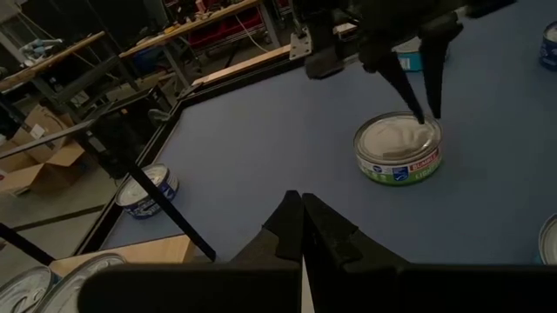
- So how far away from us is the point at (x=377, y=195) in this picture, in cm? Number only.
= 28.5
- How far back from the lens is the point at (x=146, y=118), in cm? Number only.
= 224.2
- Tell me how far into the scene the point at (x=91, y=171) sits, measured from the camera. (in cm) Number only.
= 279.6
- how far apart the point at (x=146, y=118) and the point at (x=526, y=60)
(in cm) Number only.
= 234.8
